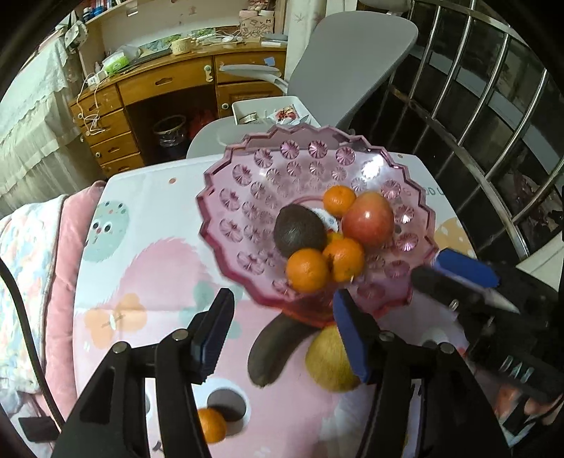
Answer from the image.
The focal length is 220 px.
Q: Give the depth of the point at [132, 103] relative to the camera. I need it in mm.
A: 720
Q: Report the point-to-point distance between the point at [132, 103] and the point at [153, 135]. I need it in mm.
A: 396
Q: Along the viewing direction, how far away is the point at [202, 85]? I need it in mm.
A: 769
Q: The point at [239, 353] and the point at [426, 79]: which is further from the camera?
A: point at [426, 79]
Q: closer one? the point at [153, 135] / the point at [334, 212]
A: point at [334, 212]
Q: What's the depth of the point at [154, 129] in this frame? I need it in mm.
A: 1091
